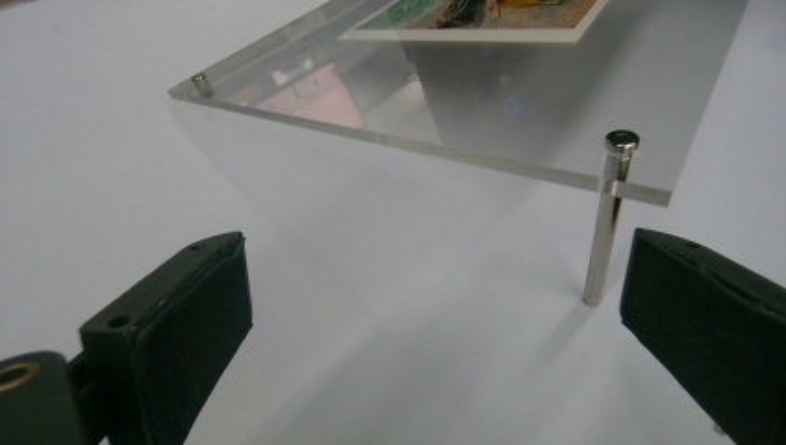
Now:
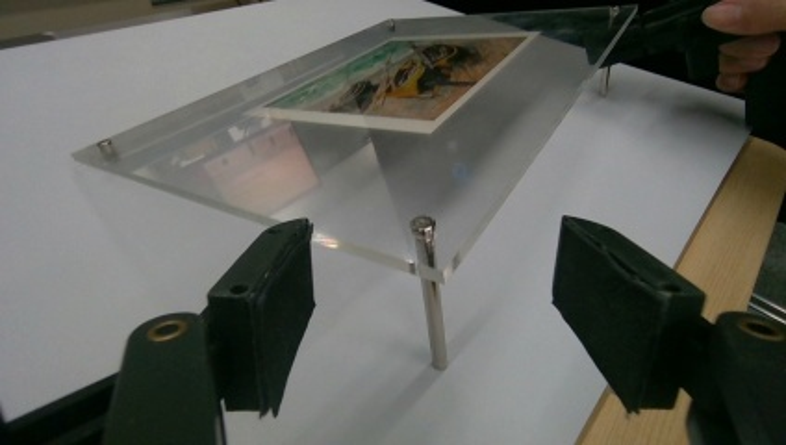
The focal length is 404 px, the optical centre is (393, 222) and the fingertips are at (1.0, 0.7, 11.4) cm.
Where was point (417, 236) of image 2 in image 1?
[612, 153]
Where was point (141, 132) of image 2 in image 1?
[232, 62]
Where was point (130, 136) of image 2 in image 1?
[221, 67]
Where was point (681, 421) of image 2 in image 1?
out of view
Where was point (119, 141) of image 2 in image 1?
[211, 74]
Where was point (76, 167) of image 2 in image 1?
[174, 105]
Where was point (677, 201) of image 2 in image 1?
out of view
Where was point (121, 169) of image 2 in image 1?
[219, 103]
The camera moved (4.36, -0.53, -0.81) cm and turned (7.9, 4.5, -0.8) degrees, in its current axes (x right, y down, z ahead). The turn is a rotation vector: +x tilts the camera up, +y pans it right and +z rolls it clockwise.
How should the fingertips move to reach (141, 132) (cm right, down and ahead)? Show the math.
In image 1: (232, 62)
Lens distortion: small
Corrected for the turn = (232, 62) rotated by (-7.9, -4.5, 0.8) degrees = (204, 117)
Parallax in x = 204 - 141 = 63 px
Pixels from centre = 204 - 393 = -189 px
Depth = (focal length · move right - pixels from centre · move ahead) / parallax = (404 · 4.36 - (-189) · (-0.81)) / 63 = (1761.44 - 153.09) / 63 = 1608.35 / 63 = 25.5 cm
Right of the camera ≈ -16.0 cm
Down from the camera ≈ -5.8 cm
Offset = (right, down, depth) - fingertips = (-16.0, -5.8, 25.5) - (1.0, 0.7, 11.4) = (-17.0, -6.5, 14.1) cm
Would closing now pinch that exact spot? no
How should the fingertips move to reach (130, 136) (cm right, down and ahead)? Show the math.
In image 1: (221, 67)
Lens distortion: small
Corrected for the turn = (221, 67) rotated by (-7.9, -4.5, 0.8) degrees = (192, 121)
Parallax in x = 192 - 130 = 62 px
Pixels from centre = 192 - 393 = -201 px
Depth = (focal length · move right - pixels from centre · move ahead) / parallax = (404 · 4.36 - (-201) · (-0.81)) / 62 = (1761.44 - 162.81) / 62 = 1598.63 / 62 = 25.8 cm
Right of the camera ≈ -17.0 cm
Down from the camera ≈ -5.6 cm
Offset = (right, down, depth) - fingertips = (-17.0, -5.6, 25.8) - (1.0, 0.7, 11.4) = (-18.0, -6.3, 14.4) cm
Would closing now pinch that exact spot? no
